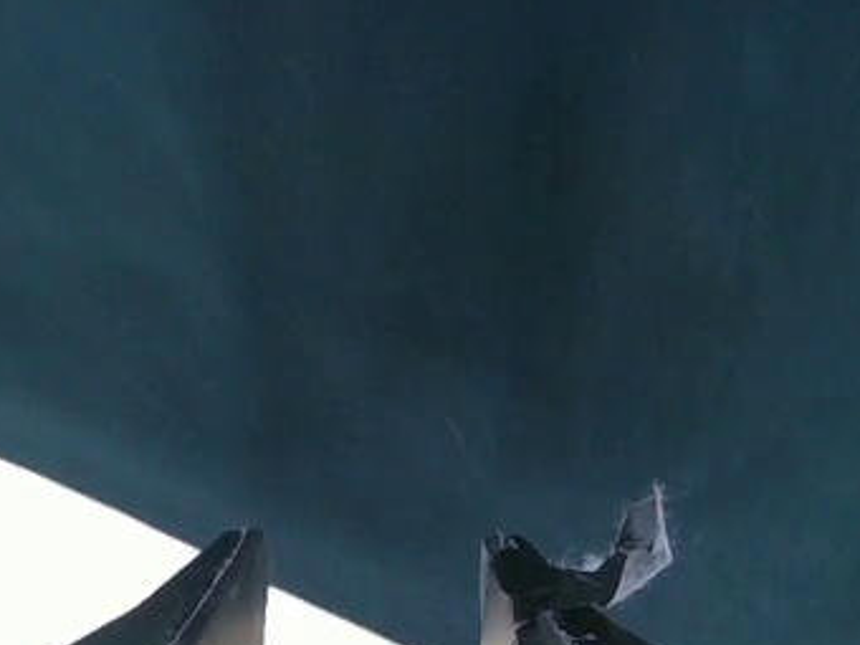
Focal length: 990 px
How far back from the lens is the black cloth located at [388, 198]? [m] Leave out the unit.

0.146

